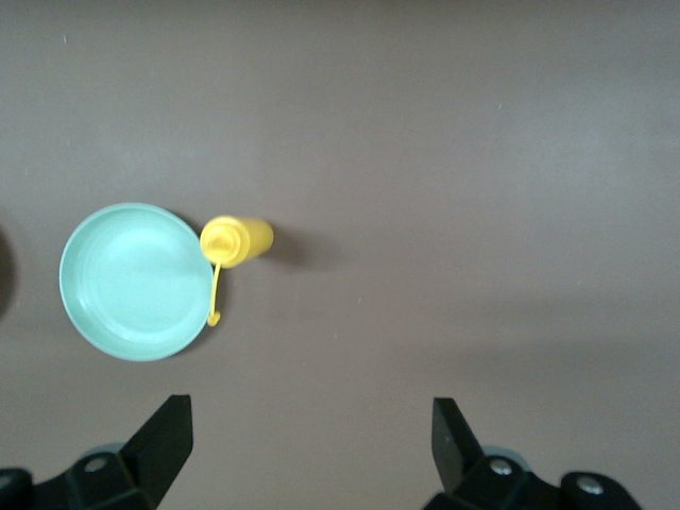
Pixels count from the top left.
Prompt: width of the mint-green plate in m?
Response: 0.190

